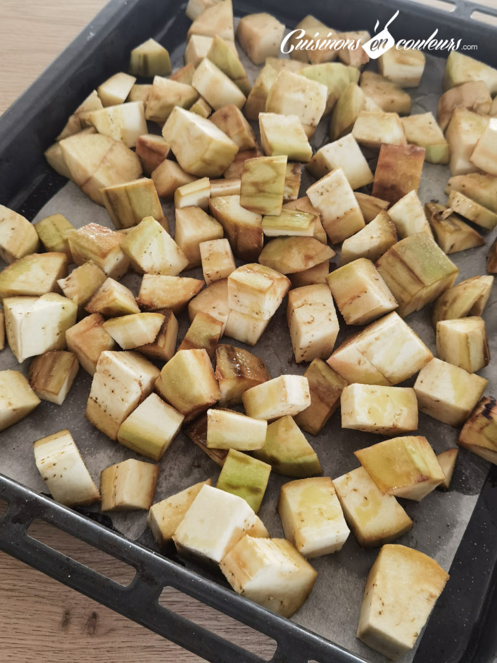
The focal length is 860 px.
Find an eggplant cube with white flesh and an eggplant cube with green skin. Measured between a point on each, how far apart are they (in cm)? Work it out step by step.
Eggplant cube with white flesh: pixel (270, 573), depth ≈ 29.6 cm
Eggplant cube with green skin: pixel (398, 599), depth ≈ 30.7 cm
Offset in the image plane ≈ 4.8 cm
Depth offset = 30.7 - 29.6 = 1.1 cm
Straight-line distance = √(offset in the image plane² + depth offset²) = √(4.8² + 1.1²) = 4.9 cm
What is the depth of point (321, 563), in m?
0.326
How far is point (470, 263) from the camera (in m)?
0.404
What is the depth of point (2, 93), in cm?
45.4
